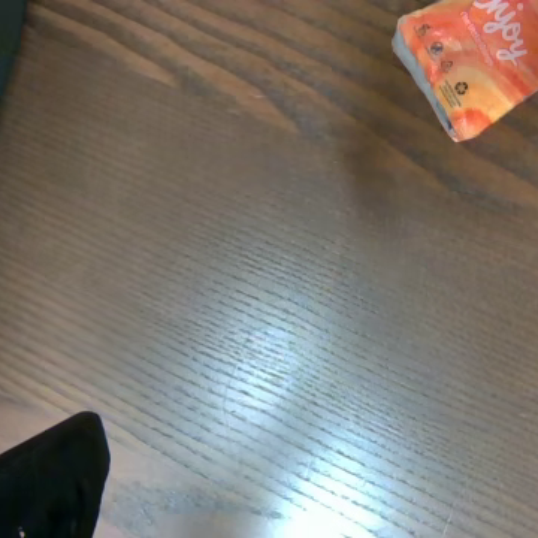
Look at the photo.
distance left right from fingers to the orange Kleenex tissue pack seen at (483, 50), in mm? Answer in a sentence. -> I need to move sideways to line up with the orange Kleenex tissue pack seen at (483, 50), and the move is 55 mm to the right.
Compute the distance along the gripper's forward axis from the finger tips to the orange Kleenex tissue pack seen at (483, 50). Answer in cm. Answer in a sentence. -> In the pointing direction, the distance still to close between the jaws and the orange Kleenex tissue pack seen at (483, 50) is 12.5 cm.
